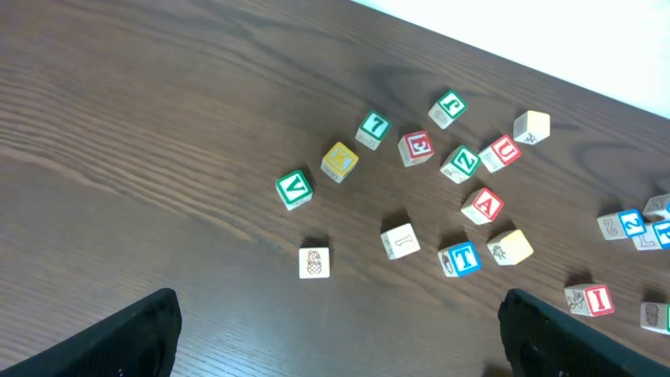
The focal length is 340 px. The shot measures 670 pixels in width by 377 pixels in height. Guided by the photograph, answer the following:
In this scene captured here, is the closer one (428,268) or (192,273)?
(192,273)

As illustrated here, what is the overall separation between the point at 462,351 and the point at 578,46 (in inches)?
15.77

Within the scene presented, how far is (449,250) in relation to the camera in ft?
1.209

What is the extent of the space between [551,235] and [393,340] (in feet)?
0.776

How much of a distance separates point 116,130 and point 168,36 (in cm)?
13.7

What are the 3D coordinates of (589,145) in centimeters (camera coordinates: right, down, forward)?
(34.3, -6.0, 45.7)

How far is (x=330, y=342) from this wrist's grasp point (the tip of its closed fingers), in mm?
294

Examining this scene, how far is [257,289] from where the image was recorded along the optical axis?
14.35 inches

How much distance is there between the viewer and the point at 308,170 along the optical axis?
0.404 metres

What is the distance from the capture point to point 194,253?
36.6cm

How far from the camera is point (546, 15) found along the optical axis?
1.319 ft

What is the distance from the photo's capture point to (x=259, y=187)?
0.392 meters

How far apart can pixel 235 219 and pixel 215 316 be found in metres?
0.104

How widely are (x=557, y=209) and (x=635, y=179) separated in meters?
0.131

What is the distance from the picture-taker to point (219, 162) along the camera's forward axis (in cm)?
39.4

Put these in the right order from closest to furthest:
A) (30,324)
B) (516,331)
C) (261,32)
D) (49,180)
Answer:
(516,331)
(30,324)
(49,180)
(261,32)

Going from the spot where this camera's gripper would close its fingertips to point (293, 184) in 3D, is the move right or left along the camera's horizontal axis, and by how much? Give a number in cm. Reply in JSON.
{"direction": "left", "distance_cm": 4.6}

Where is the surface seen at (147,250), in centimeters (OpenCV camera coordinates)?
(-20.3, 6.6, 36.1)

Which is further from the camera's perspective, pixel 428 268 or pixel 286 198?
pixel 428 268

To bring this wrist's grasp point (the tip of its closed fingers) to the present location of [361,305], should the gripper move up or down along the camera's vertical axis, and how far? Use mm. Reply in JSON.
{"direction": "down", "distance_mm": 94}

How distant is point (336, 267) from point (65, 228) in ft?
0.959

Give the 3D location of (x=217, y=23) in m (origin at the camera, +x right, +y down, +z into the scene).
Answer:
(-0.156, -0.215, 0.439)

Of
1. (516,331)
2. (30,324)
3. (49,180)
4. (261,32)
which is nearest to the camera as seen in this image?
(516,331)

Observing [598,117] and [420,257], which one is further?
[598,117]

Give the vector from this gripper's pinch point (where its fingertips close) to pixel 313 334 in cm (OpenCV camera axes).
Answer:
(-2.4, 12.1, 26.5)

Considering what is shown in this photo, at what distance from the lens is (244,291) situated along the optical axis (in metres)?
0.363

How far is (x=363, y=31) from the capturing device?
46.0cm
